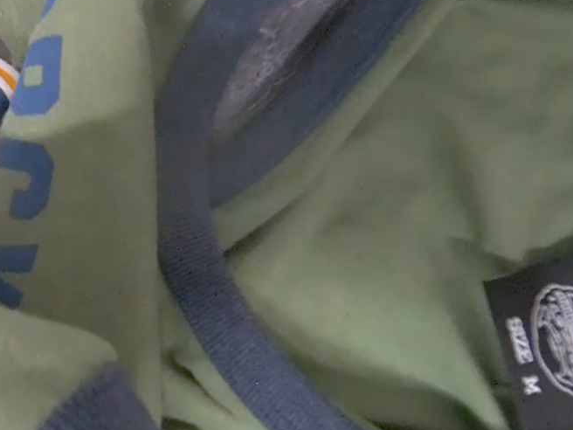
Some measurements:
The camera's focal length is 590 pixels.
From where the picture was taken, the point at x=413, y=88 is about 19.2 cm away.
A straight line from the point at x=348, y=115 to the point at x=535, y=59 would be 4.9 cm long.
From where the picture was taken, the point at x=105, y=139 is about 14.8 cm away.
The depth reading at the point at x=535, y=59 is 19.6 cm.
